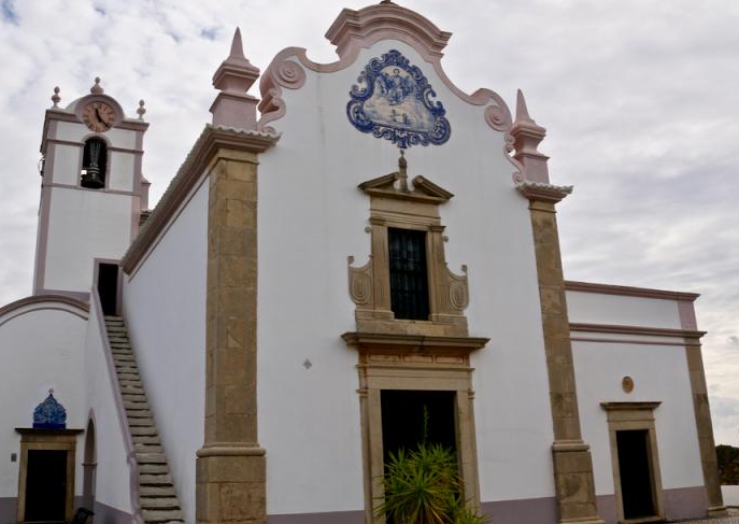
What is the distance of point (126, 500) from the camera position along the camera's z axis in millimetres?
10749

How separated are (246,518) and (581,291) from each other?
25.4 ft

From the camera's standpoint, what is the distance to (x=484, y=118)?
498 inches

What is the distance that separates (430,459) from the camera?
9.08 meters

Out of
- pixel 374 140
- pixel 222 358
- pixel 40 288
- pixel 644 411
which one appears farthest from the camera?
pixel 40 288

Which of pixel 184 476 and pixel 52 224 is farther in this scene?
pixel 52 224

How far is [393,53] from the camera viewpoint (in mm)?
12019

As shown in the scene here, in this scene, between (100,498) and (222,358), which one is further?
(100,498)

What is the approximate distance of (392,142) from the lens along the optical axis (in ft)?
38.1

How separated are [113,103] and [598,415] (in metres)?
15.1

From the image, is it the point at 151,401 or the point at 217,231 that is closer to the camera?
the point at 217,231

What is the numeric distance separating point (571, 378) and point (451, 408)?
2297mm

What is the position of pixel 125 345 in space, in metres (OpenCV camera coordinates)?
(-4.78, 1.64, 14.96)

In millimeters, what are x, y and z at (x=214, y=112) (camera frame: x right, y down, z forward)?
(-2134, -2061, 10497)

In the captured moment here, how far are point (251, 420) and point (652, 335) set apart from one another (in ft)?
27.9

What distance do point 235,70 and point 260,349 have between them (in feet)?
12.6

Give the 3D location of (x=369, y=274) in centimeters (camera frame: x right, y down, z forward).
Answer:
(0, 18, 1079)

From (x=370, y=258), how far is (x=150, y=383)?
468 centimetres

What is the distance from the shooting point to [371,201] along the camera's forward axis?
11155 mm

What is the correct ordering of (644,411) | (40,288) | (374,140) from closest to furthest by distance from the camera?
(374,140)
(644,411)
(40,288)

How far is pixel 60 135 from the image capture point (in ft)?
65.8

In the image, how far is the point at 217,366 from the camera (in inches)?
368

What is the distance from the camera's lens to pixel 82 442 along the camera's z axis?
53.3 feet
